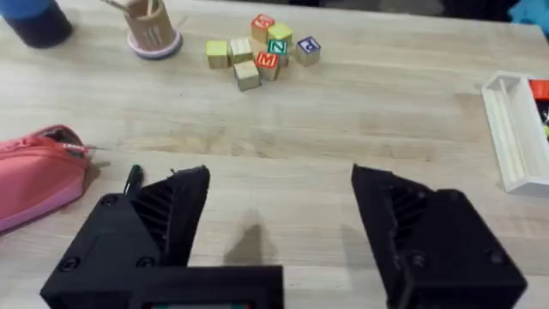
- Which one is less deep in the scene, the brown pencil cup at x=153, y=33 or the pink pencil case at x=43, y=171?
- The pink pencil case
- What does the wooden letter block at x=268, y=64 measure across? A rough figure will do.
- 0.03 meters
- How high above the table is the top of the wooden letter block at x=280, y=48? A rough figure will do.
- 0.03 meters
